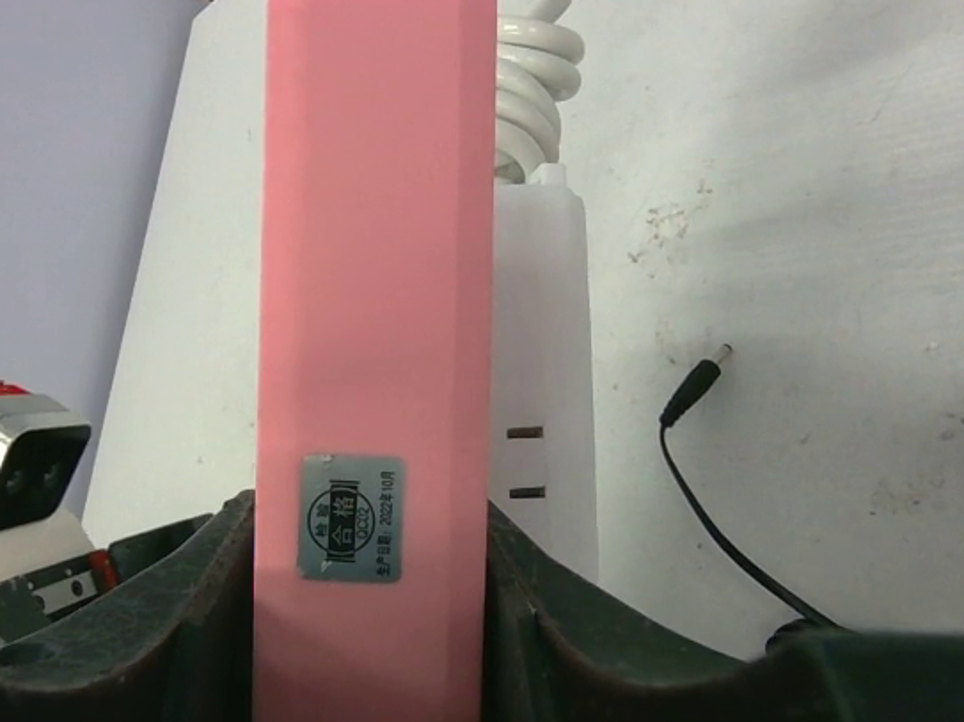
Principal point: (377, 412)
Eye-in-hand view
Operator: Could you estimate the x, y, z coordinates of the small grey sticker relative to the camera? I'd like them in mm, and the axes are x forward, y left, z up.
Robot: (97, 4, -9)
